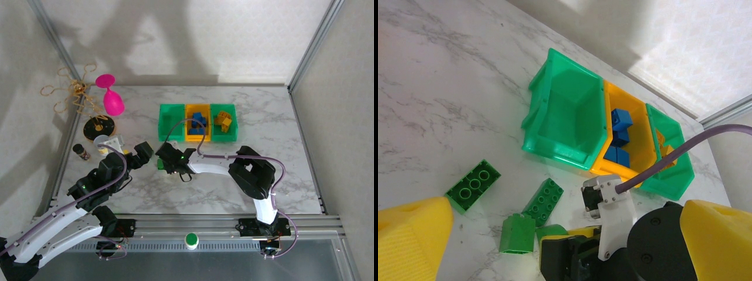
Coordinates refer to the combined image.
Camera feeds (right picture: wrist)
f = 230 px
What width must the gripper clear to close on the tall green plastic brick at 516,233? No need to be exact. Just about 4 centimeters.
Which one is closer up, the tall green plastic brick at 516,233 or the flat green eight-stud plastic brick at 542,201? Closer: the tall green plastic brick
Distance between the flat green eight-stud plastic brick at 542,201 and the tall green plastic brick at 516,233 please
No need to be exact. They're about 6 centimeters apart.
